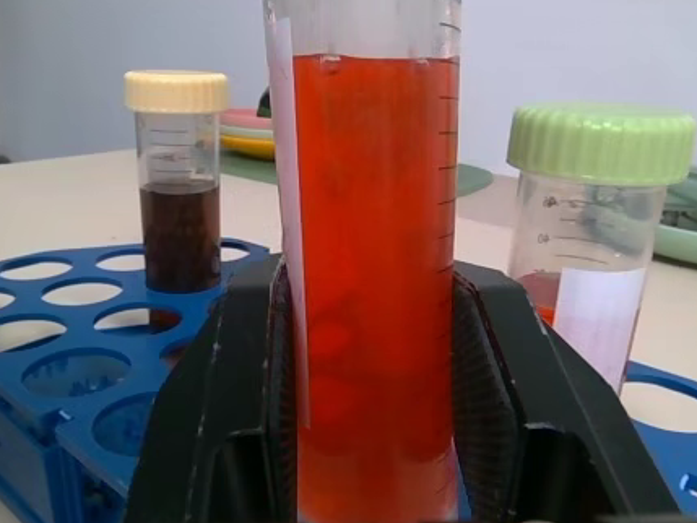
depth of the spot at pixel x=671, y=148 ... 122 millimeters
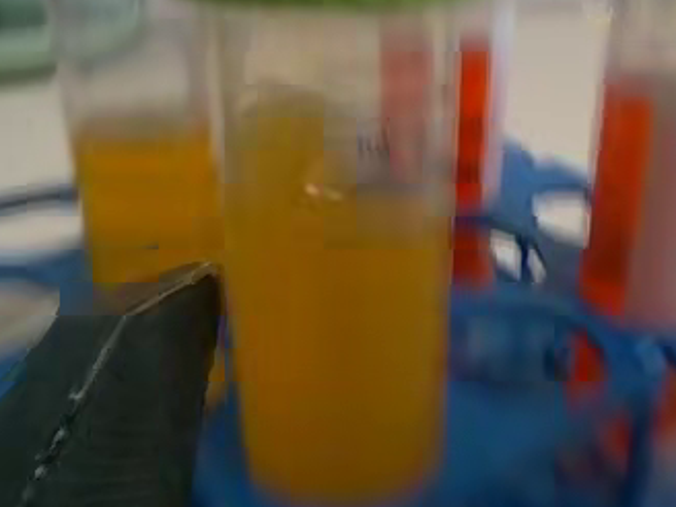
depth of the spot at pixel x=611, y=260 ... 140 millimeters
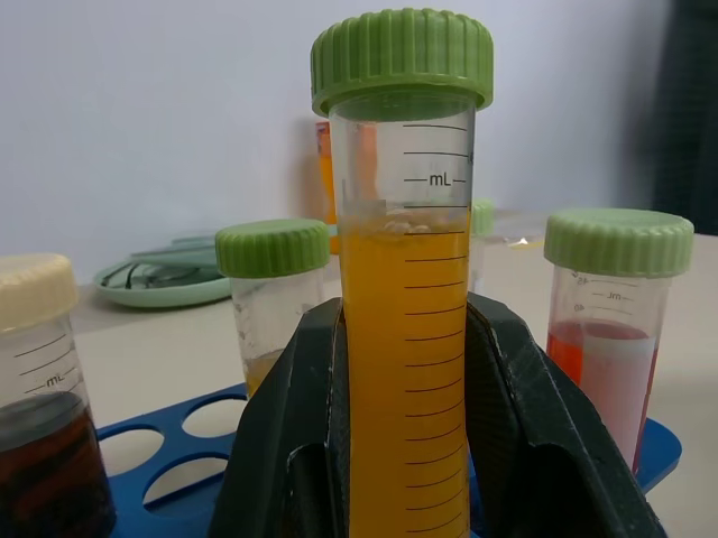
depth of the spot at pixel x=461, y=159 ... 80 millimeters
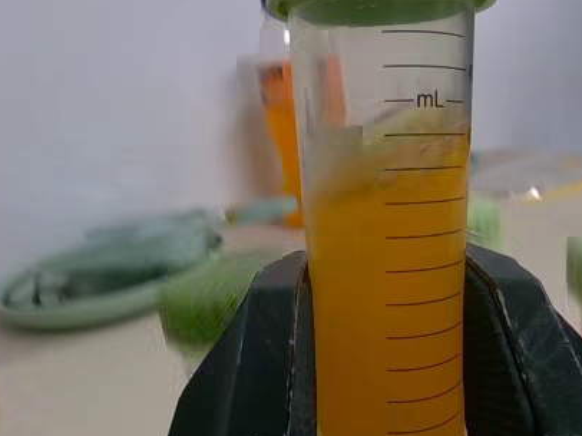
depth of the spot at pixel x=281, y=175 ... 616 millimeters
